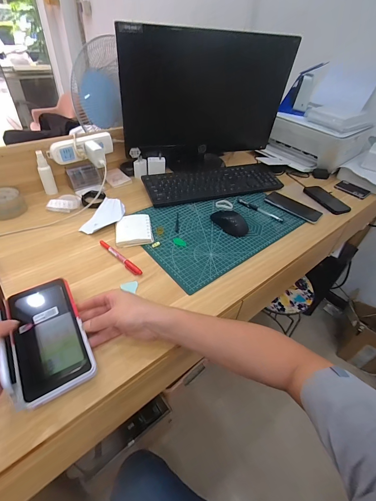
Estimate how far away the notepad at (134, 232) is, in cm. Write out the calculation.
Opposite edges: (115, 230), (152, 230)
Actual size parallel to the image plane ≈ 9.0 cm
Size in the image = 152 - 115 = 37 px
Focal length ≈ 250 px
Distance = focal length · actual size / size in the image = 250 · 9.0 / 37 = 60.8 cm
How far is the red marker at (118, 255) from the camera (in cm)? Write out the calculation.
Opposite edges: (99, 241), (141, 275)
Actual size parallel to the image plane ≈ 11.8 cm
Size in the image = √((141 - 99)² + (275 - 241)²) = 54 px
Distance = focal length · actual size / size in the image = 250 · 11.8 / 54 = 54.6 cm
